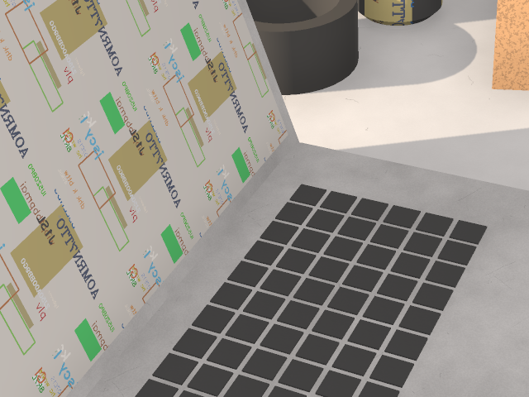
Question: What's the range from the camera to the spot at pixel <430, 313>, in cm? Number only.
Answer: 54.3

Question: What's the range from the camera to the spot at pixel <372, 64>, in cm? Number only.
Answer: 77.6

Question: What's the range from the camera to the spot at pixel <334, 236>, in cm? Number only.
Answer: 60.1

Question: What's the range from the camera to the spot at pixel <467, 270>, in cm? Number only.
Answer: 57.0

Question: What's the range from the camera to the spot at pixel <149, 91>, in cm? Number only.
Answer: 56.2

